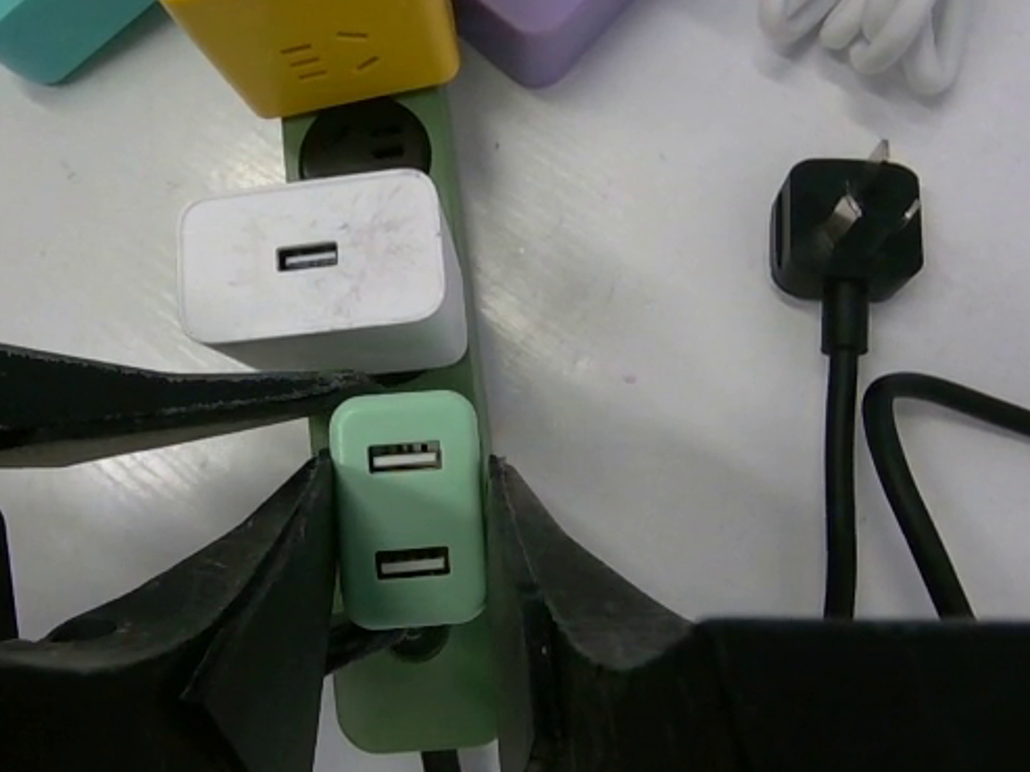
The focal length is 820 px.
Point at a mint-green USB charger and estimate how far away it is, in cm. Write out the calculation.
Position in the image: (403, 447)
Edge pixels: (401, 395), (418, 626)
Size in pixels = sqrt((418 - 401)^2 + (626 - 395)^2) = 232 px
Actual size ≈ 3.9 cm
Depth = focal length * actual size / size in pixels = 820 * 3.9 / 232 = 13.8 cm
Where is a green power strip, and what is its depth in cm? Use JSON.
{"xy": [397, 706], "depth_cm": 20.6}
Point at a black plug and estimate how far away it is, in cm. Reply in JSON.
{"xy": [847, 218], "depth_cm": 20.7}
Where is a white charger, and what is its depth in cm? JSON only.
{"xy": [320, 274], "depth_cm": 16.2}
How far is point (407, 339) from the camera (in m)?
0.172
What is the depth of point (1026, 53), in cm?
23.3
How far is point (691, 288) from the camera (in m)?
0.237
